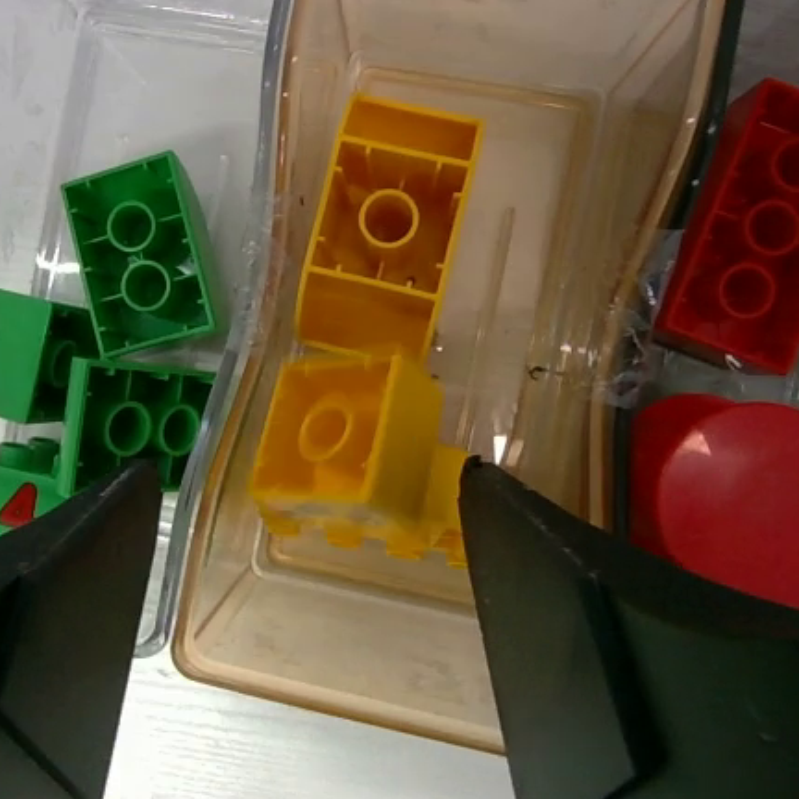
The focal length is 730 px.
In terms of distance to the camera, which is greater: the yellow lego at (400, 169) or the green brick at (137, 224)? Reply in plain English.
Of the yellow lego at (400, 169) and the green brick at (137, 224), the camera is farther from the green brick.
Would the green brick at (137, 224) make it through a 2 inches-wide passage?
yes
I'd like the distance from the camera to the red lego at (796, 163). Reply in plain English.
The range from the camera to the red lego at (796, 163) is 6.6 inches.
